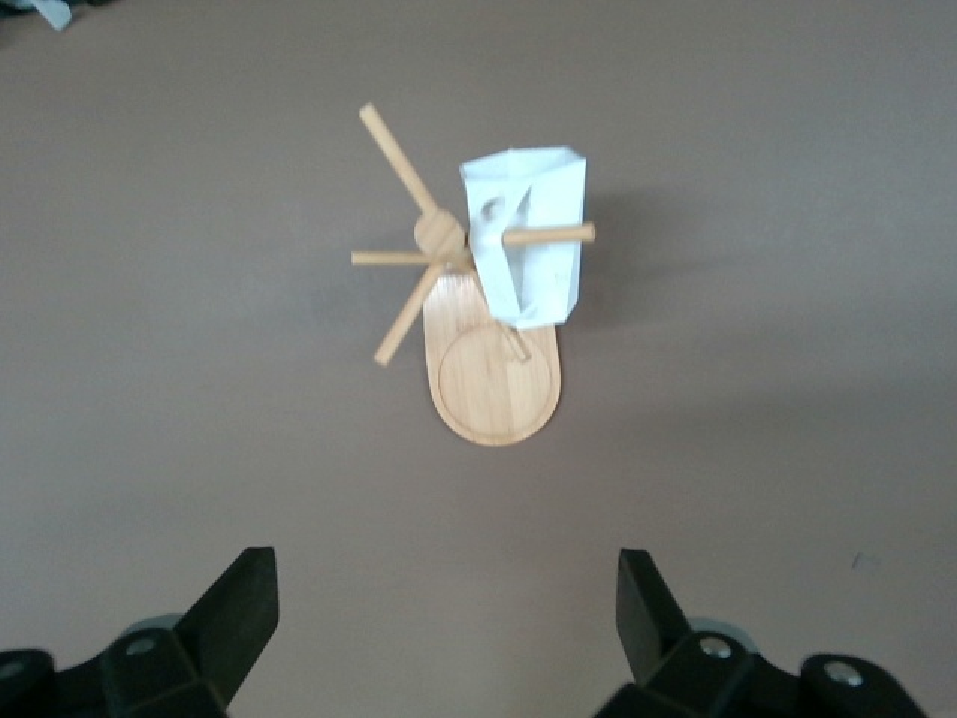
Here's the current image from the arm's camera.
Prompt: For the cup at (522,225), give the up-or-down offset from the gripper's boresight in the wrist image. In mm, please.
Response: 128 up

Prompt: State whether the cup at (522,225) appears left or right of the gripper.
Response: right

